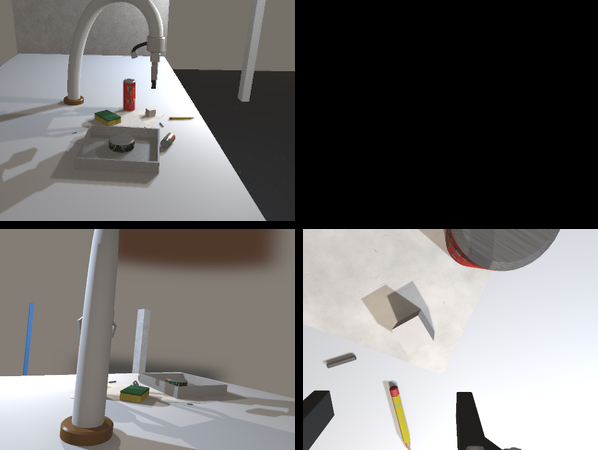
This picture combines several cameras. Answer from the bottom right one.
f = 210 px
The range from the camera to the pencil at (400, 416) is 27.8 centimeters.
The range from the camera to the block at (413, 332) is 21.6 centimeters.
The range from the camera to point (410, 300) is 23.6 centimeters.
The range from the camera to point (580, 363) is 27.1 centimeters.
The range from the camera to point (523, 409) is 29.2 centimeters.
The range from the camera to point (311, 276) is 22.4 centimeters.
